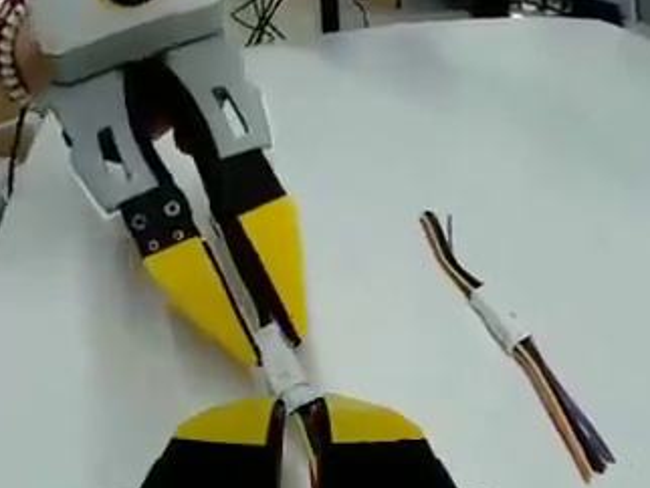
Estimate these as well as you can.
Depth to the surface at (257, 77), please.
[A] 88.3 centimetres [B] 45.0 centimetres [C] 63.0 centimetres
B
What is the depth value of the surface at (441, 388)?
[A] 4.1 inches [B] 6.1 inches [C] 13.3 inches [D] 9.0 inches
B
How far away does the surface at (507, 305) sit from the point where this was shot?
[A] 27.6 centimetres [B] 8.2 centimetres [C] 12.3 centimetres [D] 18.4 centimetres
D
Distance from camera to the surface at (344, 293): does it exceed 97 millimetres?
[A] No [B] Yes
B
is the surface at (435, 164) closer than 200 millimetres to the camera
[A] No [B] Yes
A
